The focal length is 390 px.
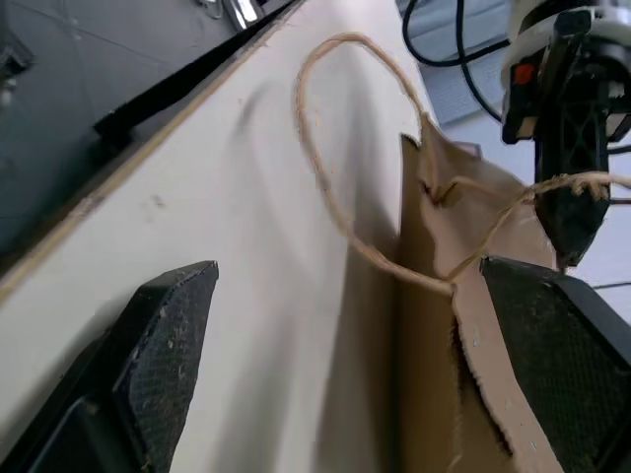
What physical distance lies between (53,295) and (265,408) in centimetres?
6.8

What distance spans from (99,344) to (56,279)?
0.067 ft

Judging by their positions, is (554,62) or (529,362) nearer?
(529,362)

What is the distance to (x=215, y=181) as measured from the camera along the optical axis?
0.12m

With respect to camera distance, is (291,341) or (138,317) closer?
(138,317)

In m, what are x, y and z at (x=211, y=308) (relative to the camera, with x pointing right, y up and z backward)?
(-0.027, -0.020, -0.105)

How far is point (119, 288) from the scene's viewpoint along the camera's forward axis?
0.278 feet

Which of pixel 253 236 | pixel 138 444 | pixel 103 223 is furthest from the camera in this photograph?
pixel 253 236

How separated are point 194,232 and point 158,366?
4.7 centimetres

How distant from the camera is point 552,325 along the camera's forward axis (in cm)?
7.4

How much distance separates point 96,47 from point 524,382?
1069mm

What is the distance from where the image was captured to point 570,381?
6.9 cm

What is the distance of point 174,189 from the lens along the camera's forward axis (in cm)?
10.2

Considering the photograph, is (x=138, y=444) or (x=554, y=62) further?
(x=554, y=62)

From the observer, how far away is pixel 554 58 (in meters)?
0.17

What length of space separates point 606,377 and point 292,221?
112 mm

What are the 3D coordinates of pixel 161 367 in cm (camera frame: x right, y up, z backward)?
(-2.6, -2.3, -6.7)

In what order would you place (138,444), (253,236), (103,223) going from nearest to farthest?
(138,444) → (103,223) → (253,236)

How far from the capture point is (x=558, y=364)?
7.2cm

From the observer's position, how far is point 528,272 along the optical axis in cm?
8.4

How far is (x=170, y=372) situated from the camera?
0.07 metres

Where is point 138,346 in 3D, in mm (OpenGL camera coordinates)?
(-27, -17, -61)

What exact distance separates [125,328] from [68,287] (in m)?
0.02
